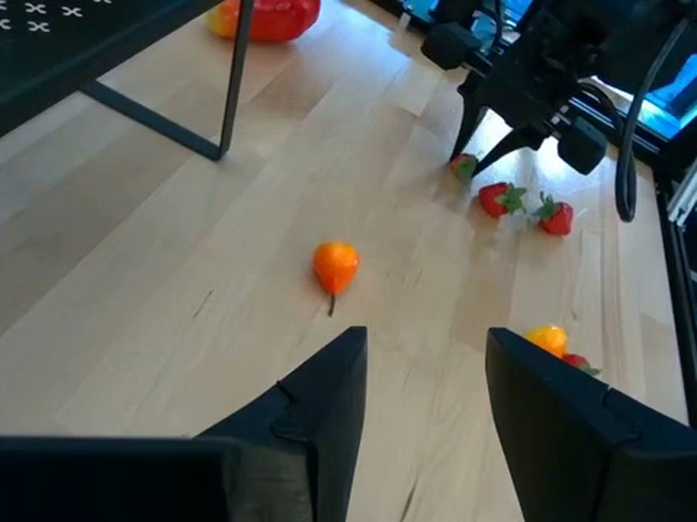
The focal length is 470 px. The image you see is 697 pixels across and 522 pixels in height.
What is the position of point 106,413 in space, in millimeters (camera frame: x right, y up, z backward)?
(-124, -79, -249)

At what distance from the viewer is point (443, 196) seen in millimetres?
443

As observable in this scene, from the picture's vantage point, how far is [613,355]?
396 millimetres

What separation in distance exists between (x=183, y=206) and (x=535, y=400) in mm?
307

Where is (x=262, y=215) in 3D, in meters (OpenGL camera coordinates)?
(-0.064, 0.034, -0.358)

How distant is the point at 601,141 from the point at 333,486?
41.6 centimetres

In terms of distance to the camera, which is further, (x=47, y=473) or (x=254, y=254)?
(x=254, y=254)

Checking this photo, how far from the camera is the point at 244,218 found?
35.0 cm

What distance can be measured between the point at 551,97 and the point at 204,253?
0.935 ft

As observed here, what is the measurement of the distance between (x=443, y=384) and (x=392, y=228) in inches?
5.43

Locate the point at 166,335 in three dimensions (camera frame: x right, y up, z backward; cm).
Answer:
(-10.6, -4.4, -28.2)

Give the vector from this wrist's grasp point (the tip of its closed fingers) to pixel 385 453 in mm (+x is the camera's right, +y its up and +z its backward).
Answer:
(5, -97, -174)

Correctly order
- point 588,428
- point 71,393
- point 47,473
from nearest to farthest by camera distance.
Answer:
1. point 47,473
2. point 588,428
3. point 71,393

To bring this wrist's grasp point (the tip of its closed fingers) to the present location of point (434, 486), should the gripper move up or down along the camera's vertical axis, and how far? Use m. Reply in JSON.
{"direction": "down", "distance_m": 0.117}

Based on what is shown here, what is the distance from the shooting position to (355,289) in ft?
1.14

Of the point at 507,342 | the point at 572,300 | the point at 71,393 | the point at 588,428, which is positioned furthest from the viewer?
the point at 572,300

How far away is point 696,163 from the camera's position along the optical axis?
578 millimetres

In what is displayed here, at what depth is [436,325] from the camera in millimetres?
351

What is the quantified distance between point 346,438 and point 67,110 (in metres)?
0.37

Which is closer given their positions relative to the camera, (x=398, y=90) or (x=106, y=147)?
(x=106, y=147)

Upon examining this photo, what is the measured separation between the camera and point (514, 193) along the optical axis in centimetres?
43.4

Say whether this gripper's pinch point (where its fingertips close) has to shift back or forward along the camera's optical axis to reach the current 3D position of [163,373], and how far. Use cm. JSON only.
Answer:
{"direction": "forward", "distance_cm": 16.0}

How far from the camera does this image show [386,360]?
0.32 metres

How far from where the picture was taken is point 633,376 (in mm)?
390

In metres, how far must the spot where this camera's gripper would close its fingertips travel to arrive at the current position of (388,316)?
0.23

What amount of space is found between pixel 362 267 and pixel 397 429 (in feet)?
0.40

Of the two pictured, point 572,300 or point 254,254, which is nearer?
point 254,254
